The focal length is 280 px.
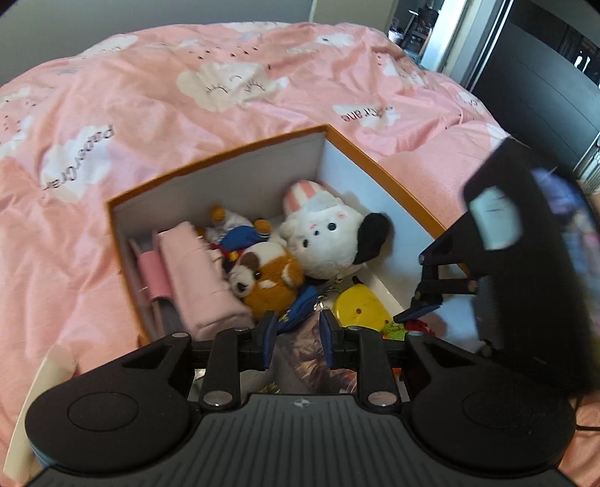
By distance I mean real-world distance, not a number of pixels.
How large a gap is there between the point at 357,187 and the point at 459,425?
23.8 cm

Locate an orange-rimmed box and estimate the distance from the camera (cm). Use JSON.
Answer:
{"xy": [375, 165], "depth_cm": 22.7}

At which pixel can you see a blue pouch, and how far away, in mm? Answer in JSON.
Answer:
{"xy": [300, 307], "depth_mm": 219}

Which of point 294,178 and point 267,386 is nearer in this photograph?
point 267,386

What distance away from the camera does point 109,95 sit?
30.8cm

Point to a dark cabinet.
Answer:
(544, 94)

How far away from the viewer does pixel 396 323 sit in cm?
22.7

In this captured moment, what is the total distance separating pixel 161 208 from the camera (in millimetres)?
205

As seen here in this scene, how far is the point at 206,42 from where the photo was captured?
0.60 m

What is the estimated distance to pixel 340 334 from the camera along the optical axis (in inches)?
4.28

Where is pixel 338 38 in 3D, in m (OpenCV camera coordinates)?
(0.136, -0.760, 0.784)

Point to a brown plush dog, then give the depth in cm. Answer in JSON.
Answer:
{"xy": [266, 277], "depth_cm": 21.5}

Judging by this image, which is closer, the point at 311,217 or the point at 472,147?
the point at 311,217

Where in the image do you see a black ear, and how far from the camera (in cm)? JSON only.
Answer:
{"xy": [372, 237], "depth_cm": 23.9}

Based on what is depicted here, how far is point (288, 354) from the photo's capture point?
0.705ft

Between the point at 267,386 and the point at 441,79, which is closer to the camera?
the point at 267,386

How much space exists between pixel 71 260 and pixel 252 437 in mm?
313

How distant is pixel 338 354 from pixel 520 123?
6.375 ft

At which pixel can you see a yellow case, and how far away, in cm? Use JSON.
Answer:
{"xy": [360, 307], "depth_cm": 25.5}

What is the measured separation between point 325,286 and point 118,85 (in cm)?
43.4

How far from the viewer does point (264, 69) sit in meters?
0.51

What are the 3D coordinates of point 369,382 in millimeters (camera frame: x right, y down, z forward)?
(18, 36, 68)

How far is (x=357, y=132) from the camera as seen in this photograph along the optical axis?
17.25 inches
